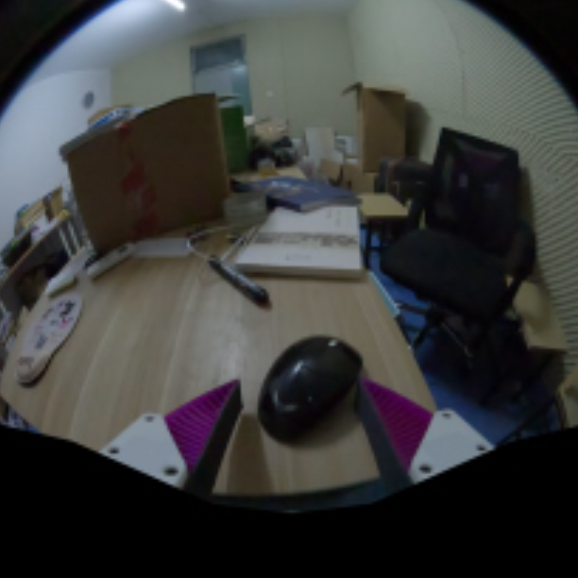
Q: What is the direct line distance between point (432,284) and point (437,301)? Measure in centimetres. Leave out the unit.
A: 6.1
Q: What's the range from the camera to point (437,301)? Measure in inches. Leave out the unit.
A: 28.2
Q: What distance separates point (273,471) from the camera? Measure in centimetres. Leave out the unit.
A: 14.6
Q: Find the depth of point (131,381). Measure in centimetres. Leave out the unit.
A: 21.8
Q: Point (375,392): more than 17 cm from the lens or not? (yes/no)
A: No.
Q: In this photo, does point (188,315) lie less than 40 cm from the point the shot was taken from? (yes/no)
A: Yes.
